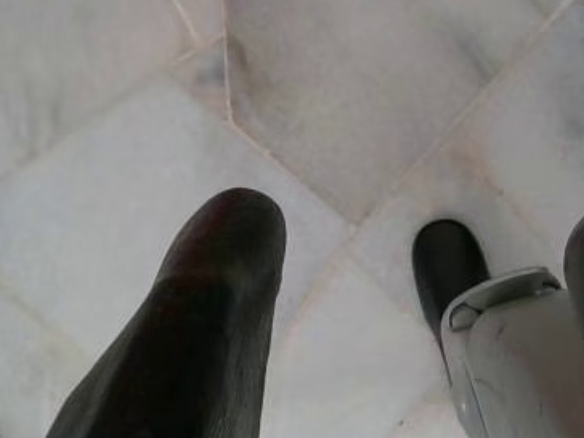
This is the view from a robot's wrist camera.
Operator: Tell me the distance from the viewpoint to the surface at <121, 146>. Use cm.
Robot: Roughly 71.5 centimeters.
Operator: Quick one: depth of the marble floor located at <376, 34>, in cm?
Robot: Roughly 65.8 centimeters.
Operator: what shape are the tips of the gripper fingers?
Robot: rounded
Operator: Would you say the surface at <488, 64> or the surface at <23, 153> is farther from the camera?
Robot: The surface at <23, 153>.
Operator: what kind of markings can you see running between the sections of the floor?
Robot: thin joint lines
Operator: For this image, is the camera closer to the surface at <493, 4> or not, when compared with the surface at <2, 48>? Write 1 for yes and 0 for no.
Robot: 1
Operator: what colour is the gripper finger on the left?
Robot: it's a very dark brown or black.
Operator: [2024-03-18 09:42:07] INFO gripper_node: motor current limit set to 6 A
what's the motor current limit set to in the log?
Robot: 6 A
